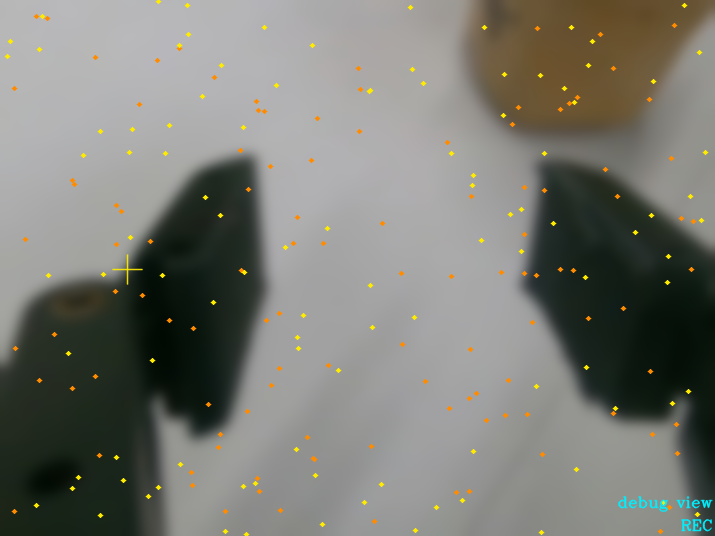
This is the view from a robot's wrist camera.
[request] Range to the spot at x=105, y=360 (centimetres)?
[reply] 6.7cm
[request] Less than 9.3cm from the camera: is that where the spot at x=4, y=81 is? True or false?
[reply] false
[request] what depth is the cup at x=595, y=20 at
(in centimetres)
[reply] 17.6cm
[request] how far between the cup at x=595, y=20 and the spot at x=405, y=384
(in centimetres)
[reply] 12.5cm
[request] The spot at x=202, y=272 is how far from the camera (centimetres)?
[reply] 7.9cm
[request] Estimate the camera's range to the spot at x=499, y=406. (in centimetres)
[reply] 16.6cm
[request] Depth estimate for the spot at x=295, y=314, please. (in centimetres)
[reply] 17.4cm
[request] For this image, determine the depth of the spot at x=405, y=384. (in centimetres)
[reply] 16.7cm
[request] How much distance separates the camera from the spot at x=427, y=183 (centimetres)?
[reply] 20.3cm
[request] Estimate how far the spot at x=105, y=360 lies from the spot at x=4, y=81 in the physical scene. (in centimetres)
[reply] 19.1cm
